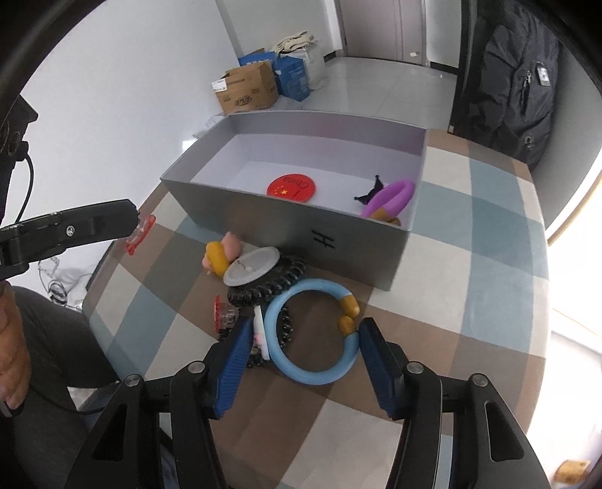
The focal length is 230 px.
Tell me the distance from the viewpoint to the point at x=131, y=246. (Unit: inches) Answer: Approximately 4.2 in.
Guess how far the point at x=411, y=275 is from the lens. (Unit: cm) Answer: Approximately 14.2 cm.
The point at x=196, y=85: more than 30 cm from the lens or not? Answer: Yes.
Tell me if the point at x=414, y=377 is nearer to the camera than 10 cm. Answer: Yes.
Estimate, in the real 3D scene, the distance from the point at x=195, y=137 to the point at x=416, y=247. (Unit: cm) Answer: Approximately 111.5 cm.
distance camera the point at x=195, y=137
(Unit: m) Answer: Approximately 0.890 m.
